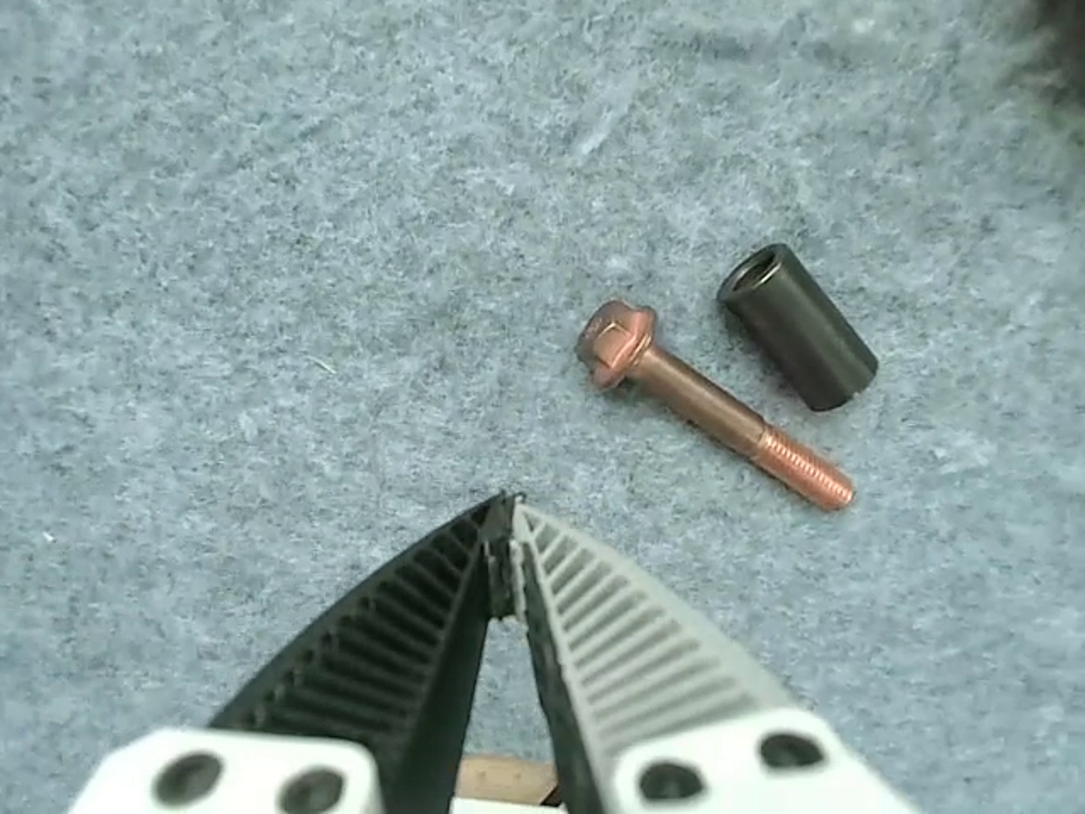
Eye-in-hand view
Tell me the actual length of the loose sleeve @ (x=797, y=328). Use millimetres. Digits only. 37
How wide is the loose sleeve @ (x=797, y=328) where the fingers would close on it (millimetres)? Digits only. 17
